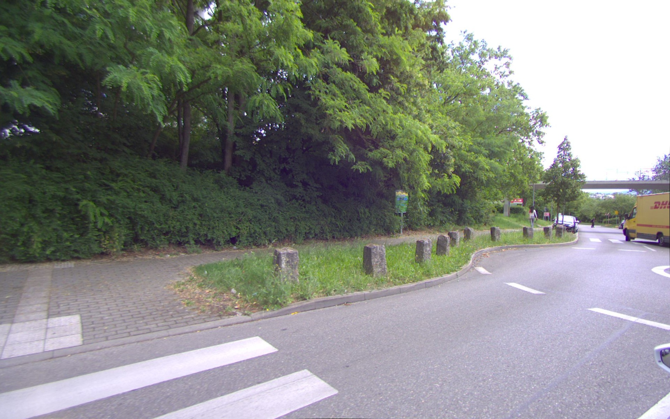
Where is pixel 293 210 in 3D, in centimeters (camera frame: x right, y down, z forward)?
(-139, -5, 1087)

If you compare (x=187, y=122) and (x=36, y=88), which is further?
(x=187, y=122)

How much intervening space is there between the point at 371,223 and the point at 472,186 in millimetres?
12367

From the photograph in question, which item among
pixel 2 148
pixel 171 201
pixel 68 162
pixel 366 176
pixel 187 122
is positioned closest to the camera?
pixel 2 148

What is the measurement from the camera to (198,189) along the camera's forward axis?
9.41 m

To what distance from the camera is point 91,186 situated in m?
6.93

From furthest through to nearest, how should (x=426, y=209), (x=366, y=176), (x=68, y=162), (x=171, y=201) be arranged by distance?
(x=426, y=209), (x=366, y=176), (x=171, y=201), (x=68, y=162)

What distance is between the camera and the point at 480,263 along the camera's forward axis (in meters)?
9.45

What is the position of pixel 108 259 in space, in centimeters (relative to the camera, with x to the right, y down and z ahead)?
(-465, 93, 696)

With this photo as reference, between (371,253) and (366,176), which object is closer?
(371,253)

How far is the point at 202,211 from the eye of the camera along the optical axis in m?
8.56

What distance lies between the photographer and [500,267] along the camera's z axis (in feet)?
29.7

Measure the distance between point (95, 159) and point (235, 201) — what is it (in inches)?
130

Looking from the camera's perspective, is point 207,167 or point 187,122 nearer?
point 187,122

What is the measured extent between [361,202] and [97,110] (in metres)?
8.64

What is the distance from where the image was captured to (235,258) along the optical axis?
6797mm

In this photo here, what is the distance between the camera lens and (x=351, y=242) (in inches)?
389

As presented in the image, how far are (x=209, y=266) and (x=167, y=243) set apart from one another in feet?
8.06

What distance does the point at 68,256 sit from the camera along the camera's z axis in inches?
264

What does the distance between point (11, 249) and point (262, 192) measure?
18.8 feet

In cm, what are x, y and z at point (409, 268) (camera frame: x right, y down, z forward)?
(148, 111, 703)

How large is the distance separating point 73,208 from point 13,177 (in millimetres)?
1055

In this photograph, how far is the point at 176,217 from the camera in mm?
8217
